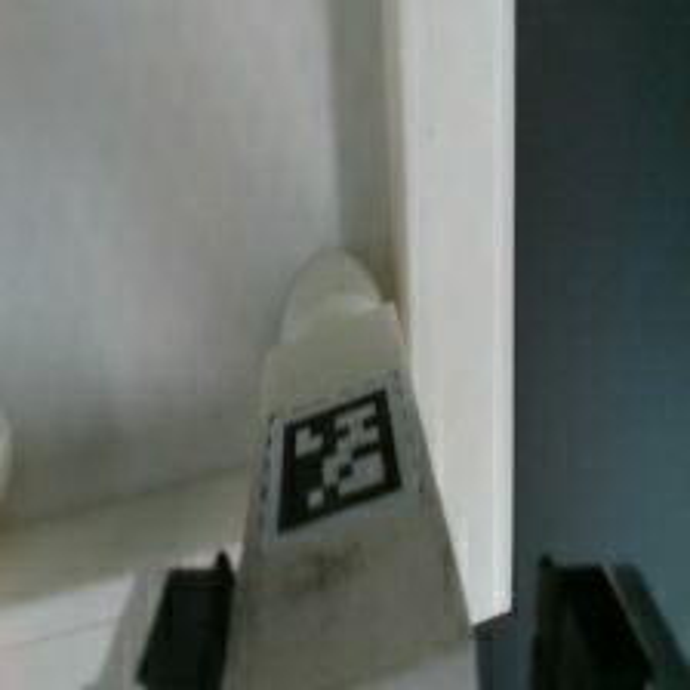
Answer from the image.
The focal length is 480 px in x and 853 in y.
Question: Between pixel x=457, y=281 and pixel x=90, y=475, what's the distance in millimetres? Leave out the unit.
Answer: 117

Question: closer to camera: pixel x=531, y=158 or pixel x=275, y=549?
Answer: pixel x=275, y=549

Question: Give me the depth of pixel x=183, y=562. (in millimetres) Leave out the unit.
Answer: 132

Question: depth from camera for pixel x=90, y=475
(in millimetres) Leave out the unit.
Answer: 153

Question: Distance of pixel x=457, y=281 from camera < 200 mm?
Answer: yes

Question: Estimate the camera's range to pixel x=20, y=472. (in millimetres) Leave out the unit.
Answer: 150

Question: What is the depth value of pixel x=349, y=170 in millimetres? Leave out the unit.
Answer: 143

